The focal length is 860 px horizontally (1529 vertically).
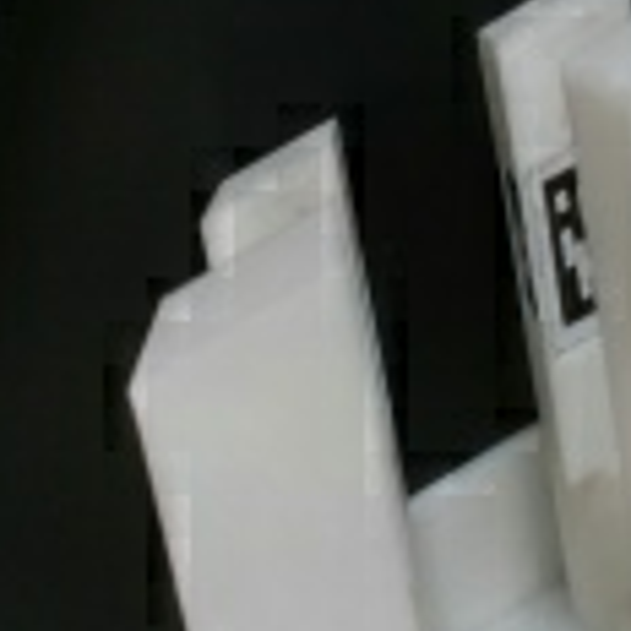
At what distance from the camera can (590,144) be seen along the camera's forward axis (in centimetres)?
13.8

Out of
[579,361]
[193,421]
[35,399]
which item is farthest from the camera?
[35,399]

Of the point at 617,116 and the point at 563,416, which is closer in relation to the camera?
the point at 617,116

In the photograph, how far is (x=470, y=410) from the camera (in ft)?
0.740

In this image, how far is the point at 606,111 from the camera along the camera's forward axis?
0.127 meters

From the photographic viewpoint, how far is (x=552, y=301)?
0.641 ft

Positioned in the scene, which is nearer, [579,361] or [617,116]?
[617,116]

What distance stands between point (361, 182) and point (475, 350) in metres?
0.039

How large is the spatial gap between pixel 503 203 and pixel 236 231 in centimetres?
7.1

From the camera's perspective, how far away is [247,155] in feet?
0.711

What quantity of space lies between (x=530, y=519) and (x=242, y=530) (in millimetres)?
127

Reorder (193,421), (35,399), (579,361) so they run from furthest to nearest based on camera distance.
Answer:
(35,399), (579,361), (193,421)

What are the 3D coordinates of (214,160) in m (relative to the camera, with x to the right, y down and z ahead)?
(-0.025, -0.022, 0.217)

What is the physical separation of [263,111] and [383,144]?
3.0cm

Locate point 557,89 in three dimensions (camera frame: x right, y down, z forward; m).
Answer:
(0.054, -0.029, 0.189)

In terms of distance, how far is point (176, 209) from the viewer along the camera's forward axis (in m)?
0.218

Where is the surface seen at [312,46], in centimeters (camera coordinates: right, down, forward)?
(-0.1, -3.8, 21.4)

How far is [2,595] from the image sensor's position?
9.04 inches

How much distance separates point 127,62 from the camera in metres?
0.214

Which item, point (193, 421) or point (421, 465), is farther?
point (421, 465)

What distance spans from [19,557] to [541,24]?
0.149 metres

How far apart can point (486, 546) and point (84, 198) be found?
0.374 ft

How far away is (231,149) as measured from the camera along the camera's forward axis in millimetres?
217
